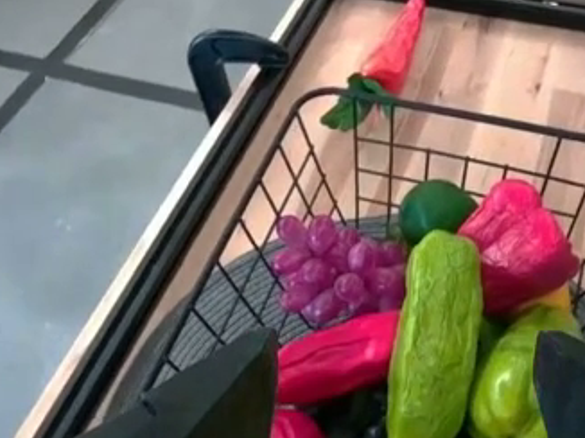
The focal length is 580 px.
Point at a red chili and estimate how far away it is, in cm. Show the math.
Pixel: (334, 361)
Edges: (328, 329), (350, 391)
Size in pixels = √((350 − 328)² + (391 − 329)²) = 66 px
Real size ≈ 3.8 cm
Depth = focal length × real size ÷ size in pixels = 580 × 3.8 ÷ 66 = 33.4 cm
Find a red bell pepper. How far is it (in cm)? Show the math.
Pixel: (530, 262)
Edges: (485, 197), (537, 297)
Size in pixels = √((537 − 485)² + (297 − 197)²) = 113 px
Real size ≈ 6.5 cm
Depth = focal length × real size ÷ size in pixels = 580 × 6.5 ÷ 113 = 33.4 cm
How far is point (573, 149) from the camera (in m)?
0.49
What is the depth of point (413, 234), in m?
0.37
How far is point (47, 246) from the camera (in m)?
1.49
